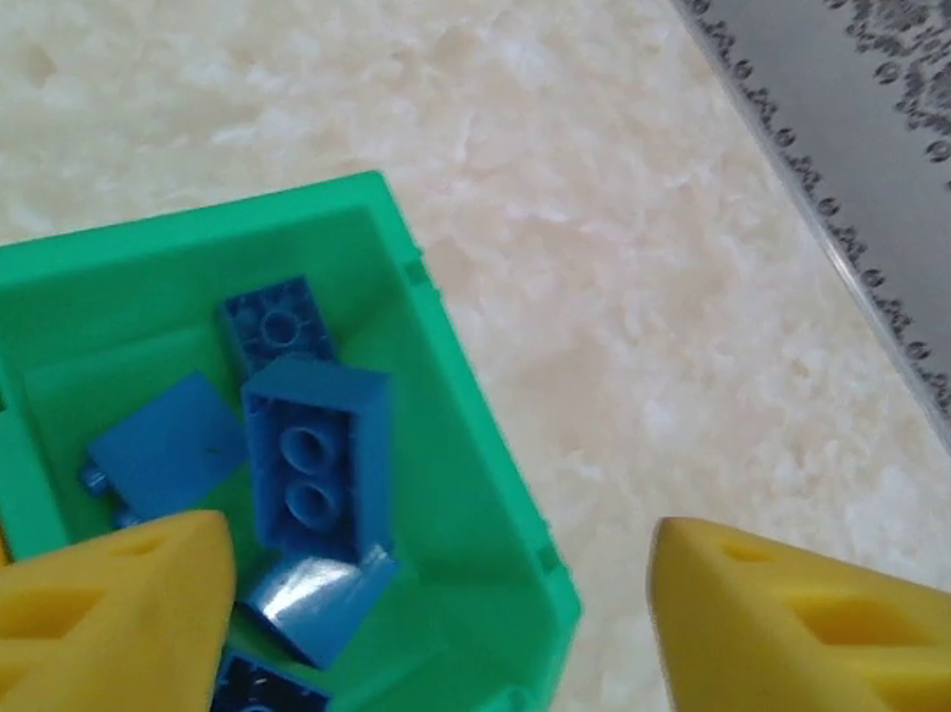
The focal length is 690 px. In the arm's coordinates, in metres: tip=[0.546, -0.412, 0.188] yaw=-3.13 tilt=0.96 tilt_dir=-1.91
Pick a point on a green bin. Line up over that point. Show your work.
Green bin: pixel (457, 450)
Going straight down, the gripper lands at: (244, 580)
Gap right in the image ≈ 0.050 m
Gap up in the image ≈ 0.035 m
Image right, in the arm's axes = (cos(yaw), sin(yaw)) = (cos(-3.13), sin(-3.13)) = (-1.000, -0.012)
Image up, in the arm's axes = (-sin(yaw), cos(yaw)) = (0.012, -1.000)
Move = gap right * image right + gap up * image up = 0.050 * (-1.000, -0.012) + 0.035 * (0.012, -1.000) = (-0.050, -0.036) m
Target = tip + move = (0.546, -0.412) + (-0.050, -0.036) = (0.496, -0.448) m
Length of the move = sqrt((-0.050)^2 + (-0.036)^2) = 0.062 m
Lined up before the move (within 0.02 m)? 0.062 >= 0.02, so no
